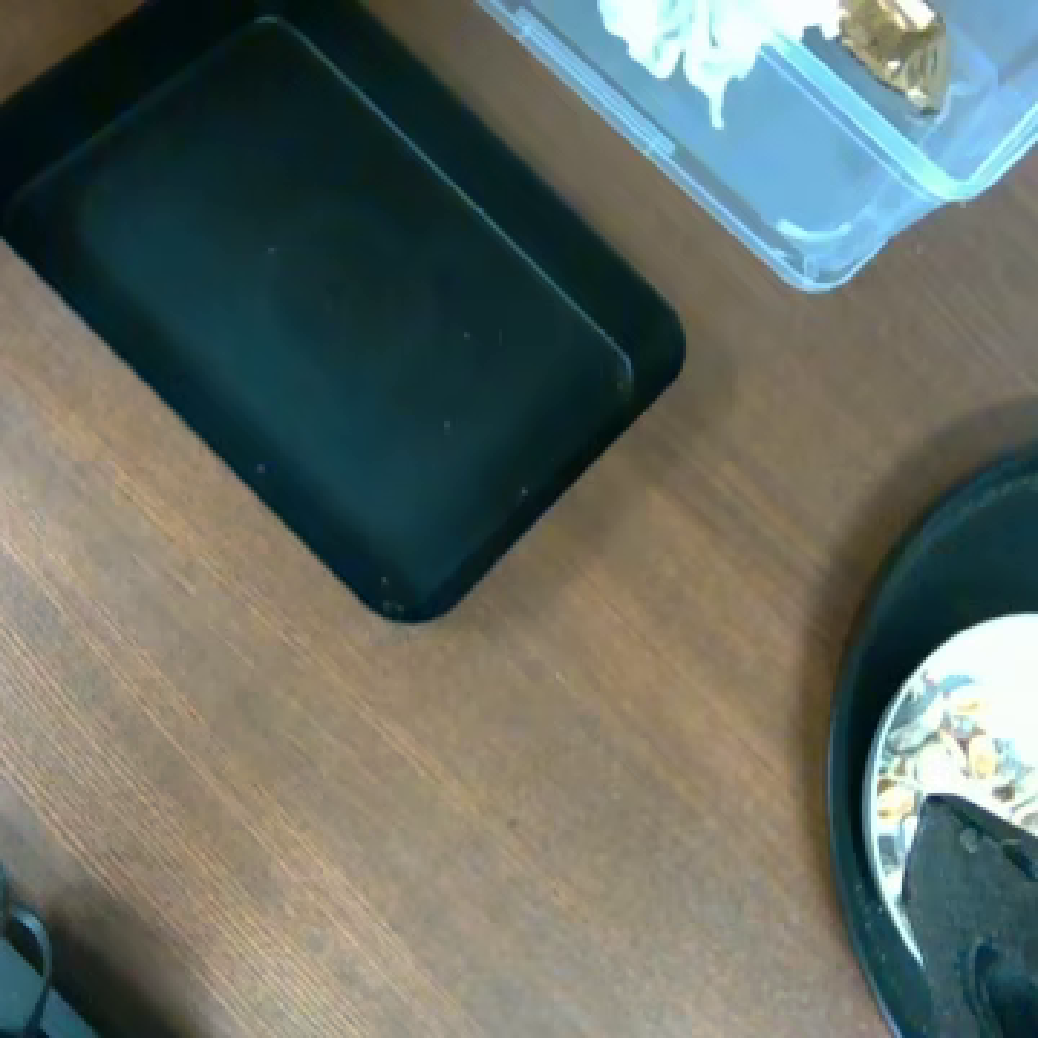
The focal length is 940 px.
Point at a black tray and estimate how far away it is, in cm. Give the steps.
Location: (350, 286)
Opposite edges: (172, 405), (466, 111)
Size in pixels = √((466 - 172)² + (405 - 111)²) = 416 px
Real size ≈ 19.0 cm
Depth = focal length × real size / size in pixels = 940 × 19.0 / 416 = 42.9 cm
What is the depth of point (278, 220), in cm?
42.1
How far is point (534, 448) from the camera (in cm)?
42.2
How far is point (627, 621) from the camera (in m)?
0.416
